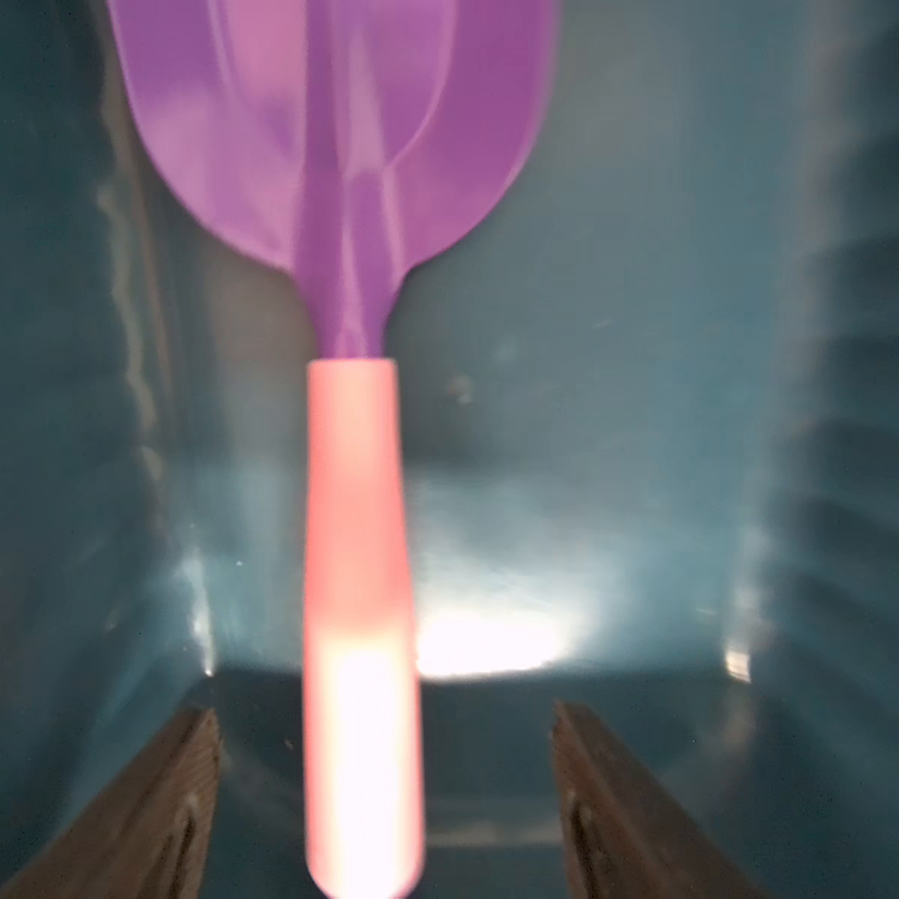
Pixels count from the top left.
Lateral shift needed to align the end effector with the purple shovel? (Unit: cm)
left: 0.8
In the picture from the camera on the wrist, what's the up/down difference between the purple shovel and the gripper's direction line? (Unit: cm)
up: 9.5
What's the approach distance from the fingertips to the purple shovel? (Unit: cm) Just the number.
3.7
